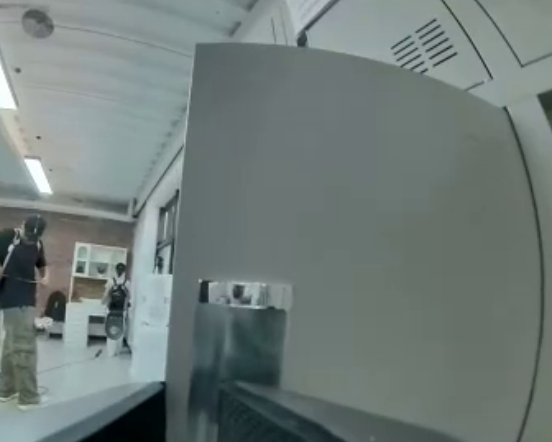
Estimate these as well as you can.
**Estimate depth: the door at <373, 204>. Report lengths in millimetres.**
About 139 millimetres

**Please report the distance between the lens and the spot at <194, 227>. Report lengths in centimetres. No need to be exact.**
About 12 centimetres

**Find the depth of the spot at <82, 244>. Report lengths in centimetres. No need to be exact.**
About 361 centimetres

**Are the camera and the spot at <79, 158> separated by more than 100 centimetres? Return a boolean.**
True

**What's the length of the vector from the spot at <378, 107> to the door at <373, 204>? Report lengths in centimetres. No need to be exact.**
About 7 centimetres

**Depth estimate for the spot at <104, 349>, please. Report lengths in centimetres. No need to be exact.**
About 312 centimetres

